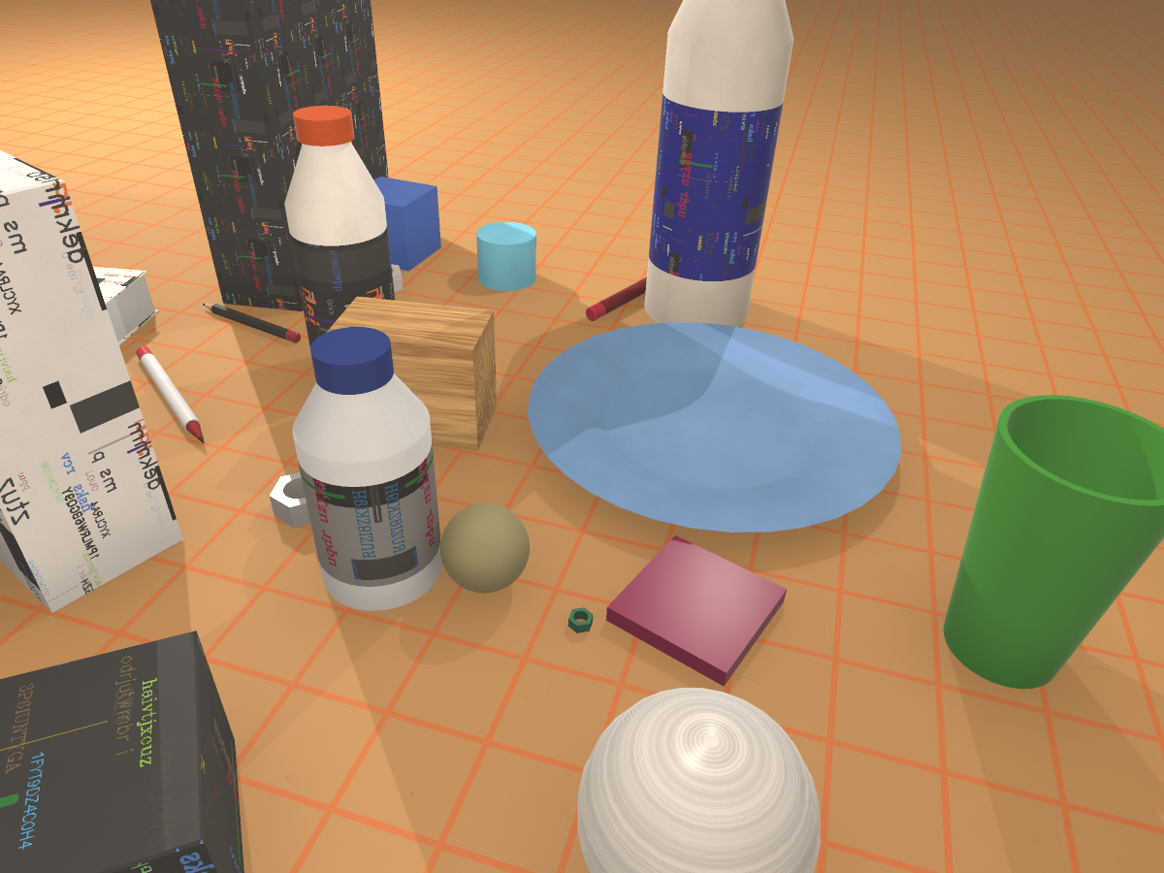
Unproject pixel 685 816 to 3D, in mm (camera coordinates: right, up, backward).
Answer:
(28, -102, -222)

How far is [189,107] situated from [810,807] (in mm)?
519

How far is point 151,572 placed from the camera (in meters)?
0.380

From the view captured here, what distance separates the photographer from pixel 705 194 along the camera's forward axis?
0.526 metres

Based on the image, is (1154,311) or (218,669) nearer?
(218,669)

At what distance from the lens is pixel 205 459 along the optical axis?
44.9 centimetres

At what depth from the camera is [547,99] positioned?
109.5cm

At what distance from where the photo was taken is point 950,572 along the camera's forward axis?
397mm

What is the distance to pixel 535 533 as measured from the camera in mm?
410

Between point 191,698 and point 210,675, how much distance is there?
0.106ft

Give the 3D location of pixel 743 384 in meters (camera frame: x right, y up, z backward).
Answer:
(0.102, 0.033, -0.522)

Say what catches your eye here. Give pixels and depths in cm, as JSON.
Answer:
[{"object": "bottle", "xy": [335, 220], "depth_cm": 44.7}, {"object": "cup", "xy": [1053, 534], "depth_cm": 29.1}]

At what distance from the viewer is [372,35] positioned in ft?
2.158

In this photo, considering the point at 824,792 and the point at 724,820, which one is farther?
the point at 824,792

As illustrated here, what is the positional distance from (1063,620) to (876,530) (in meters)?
0.115

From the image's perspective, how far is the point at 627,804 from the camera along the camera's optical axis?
230 mm

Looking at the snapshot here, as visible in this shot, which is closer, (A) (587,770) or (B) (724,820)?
(B) (724,820)

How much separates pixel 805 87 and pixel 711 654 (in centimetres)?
107.7
